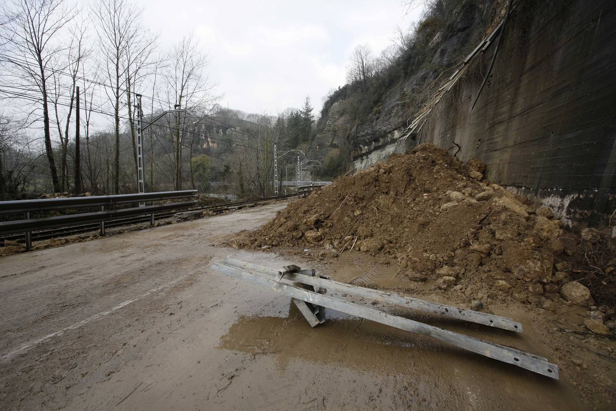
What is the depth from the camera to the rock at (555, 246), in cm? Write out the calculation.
Edge pixels: (547, 246), (564, 246)
Actual size across the view ≈ 22.6 cm
Size in pixels = 564 − 547 = 17 px
Focal length ≈ 250 px
Distance from the camera = focal length × actual size / size in pixels = 250 × 22.6 / 17 = 332.4 cm
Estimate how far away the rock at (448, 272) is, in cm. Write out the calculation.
Edge pixels: (436, 271), (458, 272)
Actual size across the view ≈ 32.3 cm
Size in pixels = √((458 − 436)² + (272 − 271)²) = 22 px
Distance from the camera = focal length × actual size / size in pixels = 250 × 32.3 / 22 = 367.0 cm
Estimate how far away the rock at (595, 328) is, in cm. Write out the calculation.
Edge pixels: (584, 322), (610, 331)
Actual size across the view ≈ 26.8 cm
Size in pixels = √((610 − 584)² + (331 − 322)²) = 28 px
Distance from the camera = focal length × actual size / size in pixels = 250 × 26.8 / 28 = 239.3 cm
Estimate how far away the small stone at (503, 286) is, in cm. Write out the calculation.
Edge pixels: (494, 281), (510, 289)
Actual size across the view ≈ 21.2 cm
Size in pixels = √((510 − 494)² + (289 − 281)²) = 18 px
Distance from the camera = focal length × actual size / size in pixels = 250 × 21.2 / 18 = 294.4 cm
